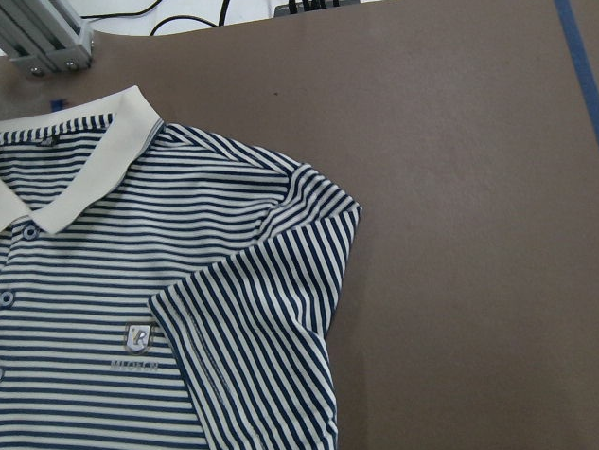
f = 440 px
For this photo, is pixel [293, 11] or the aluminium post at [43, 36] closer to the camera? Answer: The aluminium post at [43, 36].
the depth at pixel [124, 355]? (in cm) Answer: 27.8 centimetres.
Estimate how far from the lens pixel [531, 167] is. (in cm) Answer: 28.0 centimetres.
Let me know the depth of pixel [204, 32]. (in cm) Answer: 37.1 centimetres.
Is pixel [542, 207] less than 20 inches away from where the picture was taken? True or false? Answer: True.
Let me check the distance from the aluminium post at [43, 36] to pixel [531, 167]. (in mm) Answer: 370 millimetres.
